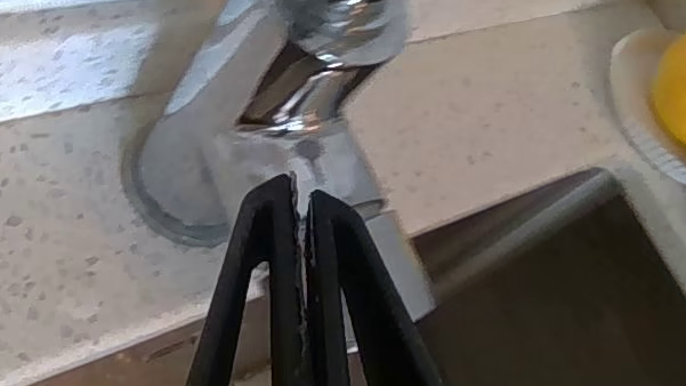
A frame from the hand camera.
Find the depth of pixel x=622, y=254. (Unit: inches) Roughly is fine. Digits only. 19
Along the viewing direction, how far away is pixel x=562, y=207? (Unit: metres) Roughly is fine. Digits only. 0.49
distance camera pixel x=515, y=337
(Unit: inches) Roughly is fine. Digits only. 21
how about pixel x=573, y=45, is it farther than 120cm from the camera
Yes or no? no
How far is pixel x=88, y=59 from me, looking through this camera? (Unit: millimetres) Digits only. 265
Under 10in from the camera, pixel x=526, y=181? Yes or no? no
